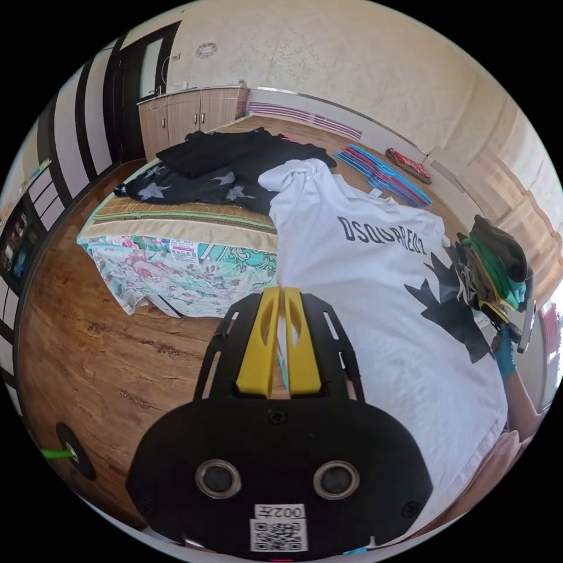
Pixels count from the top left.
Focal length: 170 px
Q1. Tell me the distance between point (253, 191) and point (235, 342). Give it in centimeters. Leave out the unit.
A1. 28.8

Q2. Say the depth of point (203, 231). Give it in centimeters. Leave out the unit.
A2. 22.0

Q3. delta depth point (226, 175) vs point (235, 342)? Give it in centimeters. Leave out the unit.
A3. 21.8

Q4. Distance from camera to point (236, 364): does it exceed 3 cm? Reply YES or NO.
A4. YES

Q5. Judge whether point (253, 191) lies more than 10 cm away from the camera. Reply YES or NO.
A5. YES

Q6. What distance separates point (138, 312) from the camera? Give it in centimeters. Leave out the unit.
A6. 59.8

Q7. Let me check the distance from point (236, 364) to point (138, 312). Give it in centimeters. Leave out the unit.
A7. 86.4

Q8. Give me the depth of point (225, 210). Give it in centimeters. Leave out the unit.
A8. 24.1

